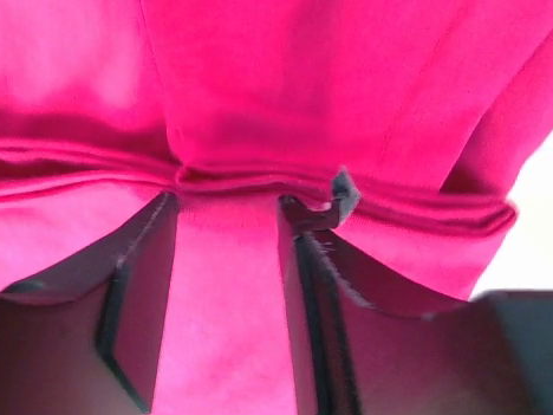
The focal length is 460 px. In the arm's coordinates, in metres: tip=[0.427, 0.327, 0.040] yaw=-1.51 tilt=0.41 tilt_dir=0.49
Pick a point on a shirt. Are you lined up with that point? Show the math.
Shirt: pixel (255, 10)
Where the gripper would land: (227, 199)
Error right in the picture: about 0.008 m
Error up in the picture: about 0.061 m
Picture right, in the arm's axes = (cos(yaw), sin(yaw)) = (cos(-1.51), sin(-1.51)) = (0.061, -0.998)
Picture up, in the arm's axes = (-sin(yaw), cos(yaw)) = (0.998, 0.061)
Move = error right * picture right + error up * picture up = 0.008 * (0.061, -0.998) + 0.061 * (0.998, 0.061) = (0.061, -0.004) m
New position = tip + move = (0.427, 0.327) + (0.061, -0.004) = (0.488, 0.323) m
Distance to move = sqrt(0.061^2 + (-0.004)^2) = 0.061 m
Lined up (within 0.02 m)? 0.061 >= 0.02, so no
